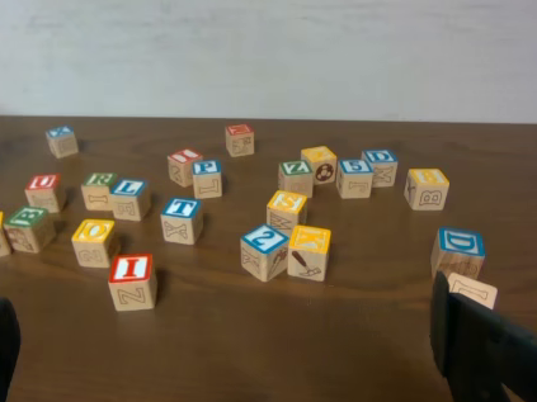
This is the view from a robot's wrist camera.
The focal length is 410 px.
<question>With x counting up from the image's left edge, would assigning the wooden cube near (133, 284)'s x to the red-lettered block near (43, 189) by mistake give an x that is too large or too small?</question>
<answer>too large</answer>
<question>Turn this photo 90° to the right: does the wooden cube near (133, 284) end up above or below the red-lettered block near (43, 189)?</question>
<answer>below</answer>
